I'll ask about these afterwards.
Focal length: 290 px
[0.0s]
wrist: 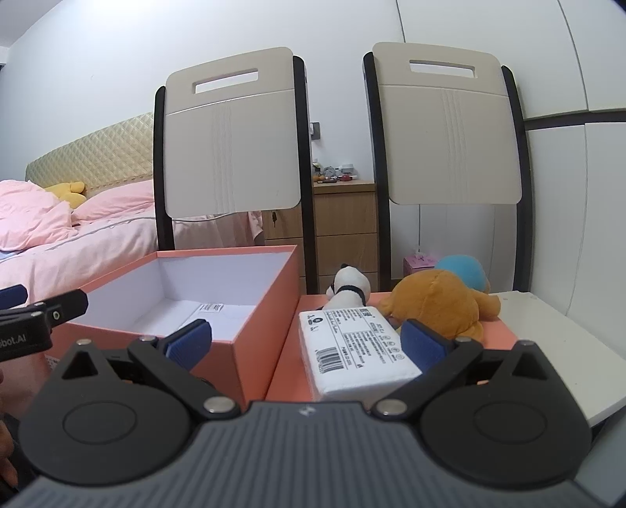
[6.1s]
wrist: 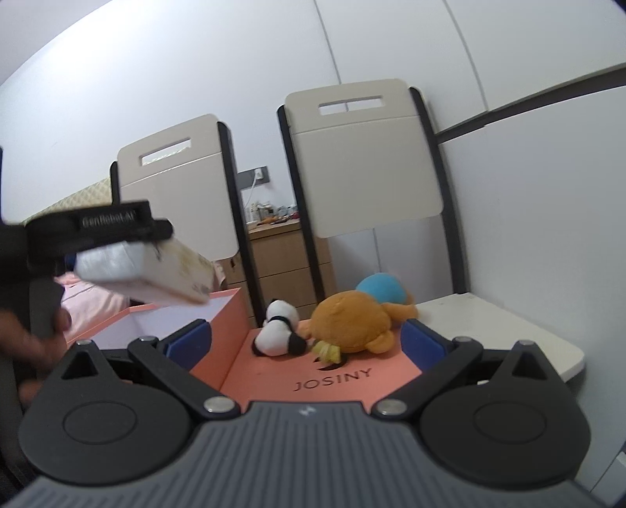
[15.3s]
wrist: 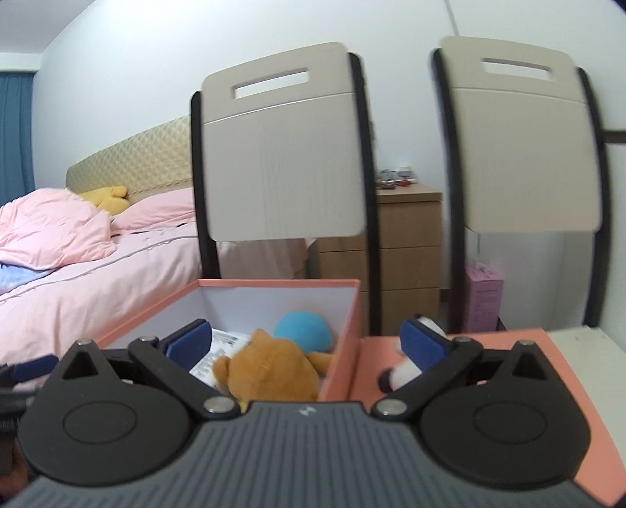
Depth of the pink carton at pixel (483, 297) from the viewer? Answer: ~943 mm
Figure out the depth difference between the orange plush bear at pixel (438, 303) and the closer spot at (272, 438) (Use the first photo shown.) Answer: ~243 mm
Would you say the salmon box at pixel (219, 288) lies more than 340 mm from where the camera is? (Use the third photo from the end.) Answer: Yes
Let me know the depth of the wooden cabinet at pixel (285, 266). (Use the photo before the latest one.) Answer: ~1073 mm
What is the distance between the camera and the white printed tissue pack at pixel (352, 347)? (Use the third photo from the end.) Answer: ~227 mm
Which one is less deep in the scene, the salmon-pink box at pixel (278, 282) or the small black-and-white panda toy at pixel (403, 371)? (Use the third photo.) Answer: The small black-and-white panda toy
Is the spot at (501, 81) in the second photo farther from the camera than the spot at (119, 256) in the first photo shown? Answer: No
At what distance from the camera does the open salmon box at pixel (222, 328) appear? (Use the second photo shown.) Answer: ~434 mm
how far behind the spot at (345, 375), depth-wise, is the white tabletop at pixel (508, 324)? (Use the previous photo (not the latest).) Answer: ~57 mm
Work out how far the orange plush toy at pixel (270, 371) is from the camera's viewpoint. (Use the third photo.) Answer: ~306 mm
